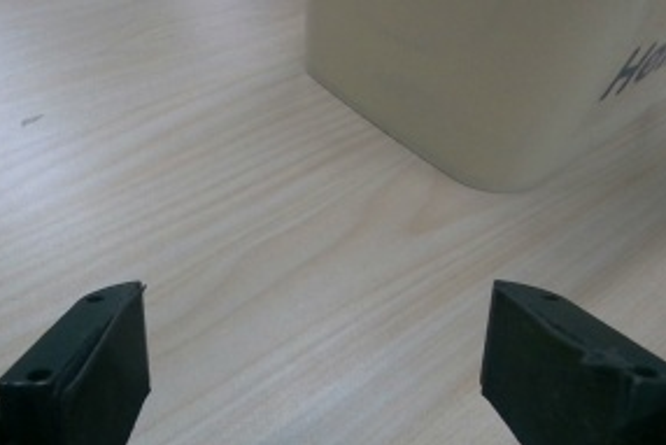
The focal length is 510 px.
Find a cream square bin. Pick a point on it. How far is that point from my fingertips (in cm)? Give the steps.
Where the fingertips would meet: pixel (325, 308), depth: about 11.2 cm
Cream square bin: pixel (499, 82), depth: about 17.9 cm
Ahead = object depth - fingertip depth = 17.9 - 11.2 = 6.7 cm
Right of the fingertips: about 6.9 cm
Down from the fingertips: about -7.7 cm
Distance = sqrt(ahead^2 + right^2 + down^2) = sqrt(6.7^2 + 6.9^2 + (-7.7)^2) = 12.3 cm
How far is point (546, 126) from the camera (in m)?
0.186
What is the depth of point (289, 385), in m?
0.156
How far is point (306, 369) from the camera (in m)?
0.160
